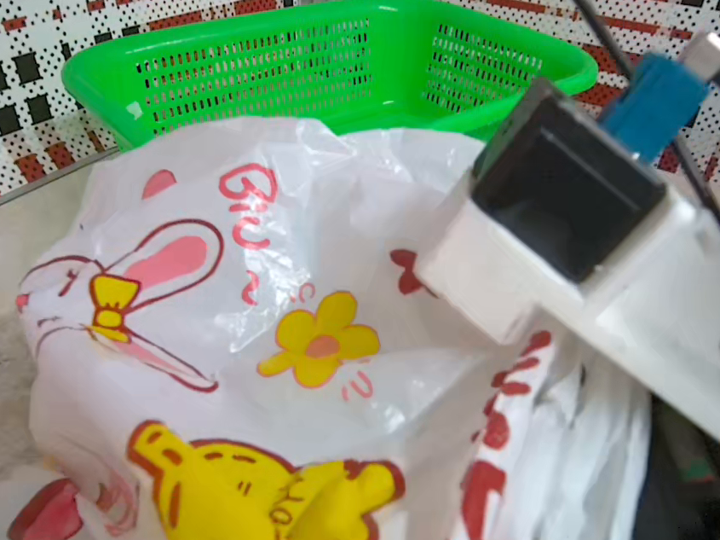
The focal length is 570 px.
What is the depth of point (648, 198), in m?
0.114
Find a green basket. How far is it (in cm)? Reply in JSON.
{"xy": [359, 64], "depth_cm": 59.4}
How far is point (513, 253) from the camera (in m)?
0.122
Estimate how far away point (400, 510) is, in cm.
10.3
